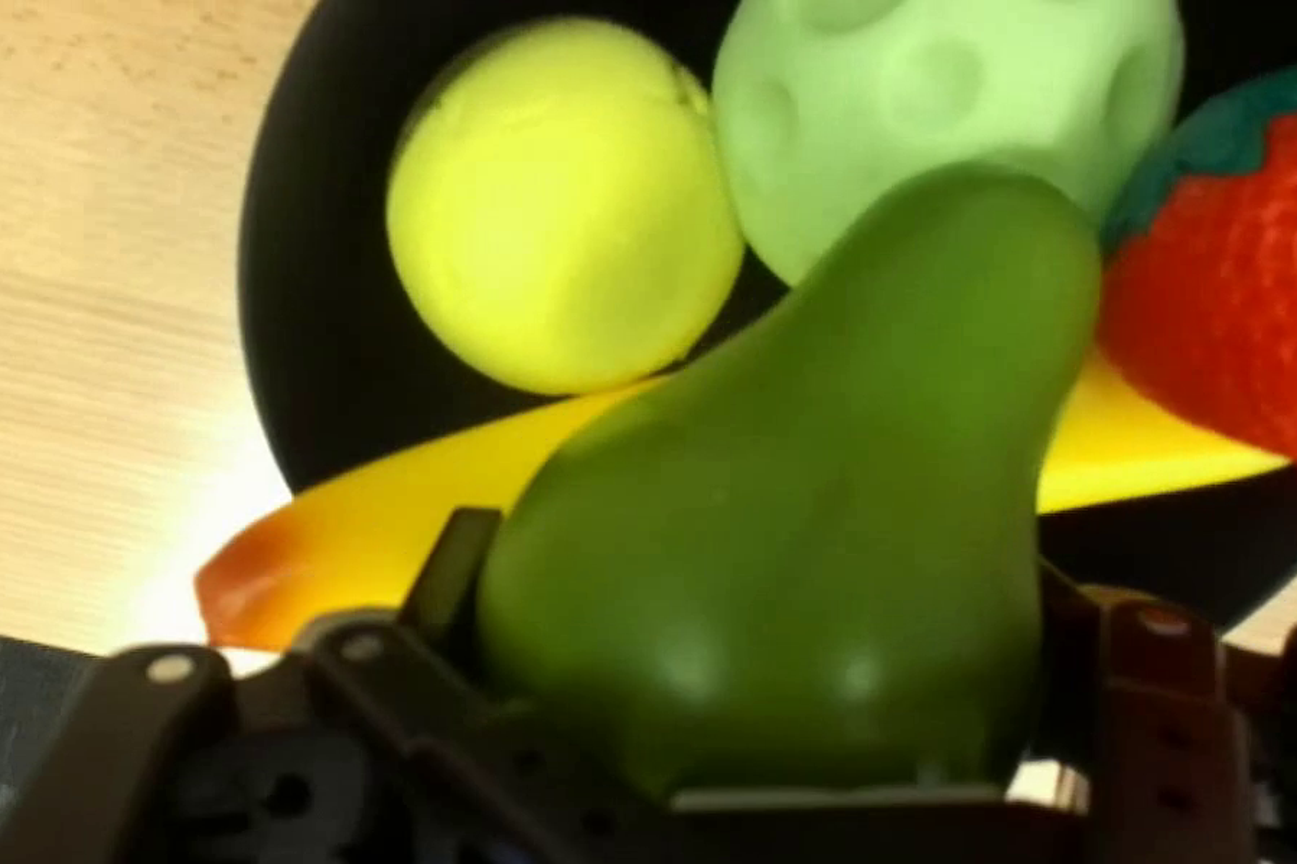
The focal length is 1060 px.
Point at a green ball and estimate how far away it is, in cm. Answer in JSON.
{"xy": [875, 91], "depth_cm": 14.6}
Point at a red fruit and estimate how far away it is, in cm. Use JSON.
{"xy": [1286, 293], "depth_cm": 13.2}
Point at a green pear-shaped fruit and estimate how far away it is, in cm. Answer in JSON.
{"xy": [759, 603], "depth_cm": 11.0}
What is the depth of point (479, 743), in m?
0.091
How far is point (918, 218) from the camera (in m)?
0.134
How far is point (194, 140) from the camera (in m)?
0.224
